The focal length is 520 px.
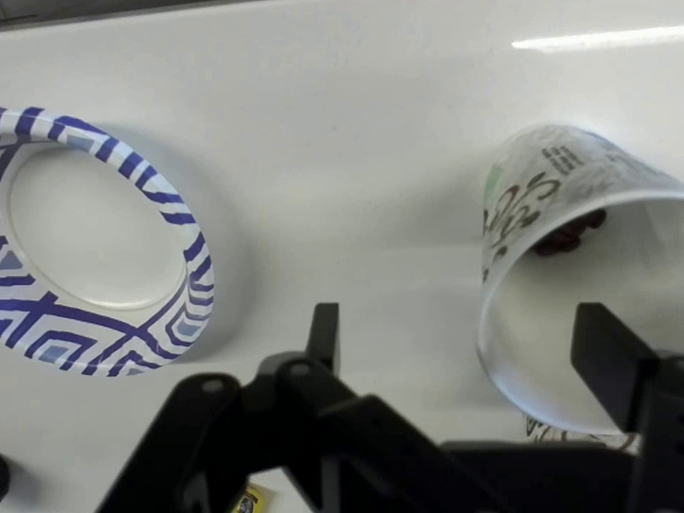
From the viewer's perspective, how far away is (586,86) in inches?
9.05

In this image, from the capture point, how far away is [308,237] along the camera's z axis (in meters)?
0.291

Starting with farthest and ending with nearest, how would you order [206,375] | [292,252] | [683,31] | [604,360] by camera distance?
[292,252] > [683,31] > [604,360] > [206,375]

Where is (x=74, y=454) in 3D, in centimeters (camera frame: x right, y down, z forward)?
(-21.1, 15.7, 42.3)

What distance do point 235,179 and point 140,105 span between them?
0.058 m

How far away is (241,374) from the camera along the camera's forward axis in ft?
1.157

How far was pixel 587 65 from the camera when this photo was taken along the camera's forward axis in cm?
22.5

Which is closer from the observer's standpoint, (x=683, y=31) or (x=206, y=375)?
(x=206, y=375)

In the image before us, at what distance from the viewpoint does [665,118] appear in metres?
0.232

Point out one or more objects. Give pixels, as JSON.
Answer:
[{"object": "cup", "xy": [652, 263]}]

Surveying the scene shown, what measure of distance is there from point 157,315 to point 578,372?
24.3 centimetres

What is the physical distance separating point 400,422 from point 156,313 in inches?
10.08

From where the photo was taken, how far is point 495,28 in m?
0.223

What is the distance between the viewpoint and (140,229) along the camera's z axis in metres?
0.303

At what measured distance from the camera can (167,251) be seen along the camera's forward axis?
30.7 cm

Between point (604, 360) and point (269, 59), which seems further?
point (269, 59)

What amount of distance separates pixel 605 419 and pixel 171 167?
0.233 meters

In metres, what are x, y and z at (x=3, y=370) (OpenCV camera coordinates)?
(-0.242, 0.082, 0.385)
